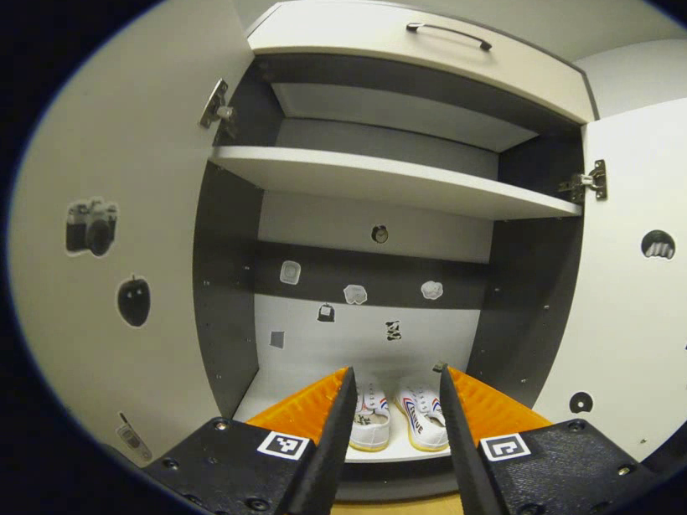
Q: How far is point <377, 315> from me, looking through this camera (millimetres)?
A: 536
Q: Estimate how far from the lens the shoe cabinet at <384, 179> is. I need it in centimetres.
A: 29.7
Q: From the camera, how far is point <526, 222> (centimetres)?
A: 40.0
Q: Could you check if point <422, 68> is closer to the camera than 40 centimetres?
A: yes
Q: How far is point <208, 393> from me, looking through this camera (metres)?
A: 0.287
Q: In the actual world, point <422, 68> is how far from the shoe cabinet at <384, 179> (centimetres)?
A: 17.6
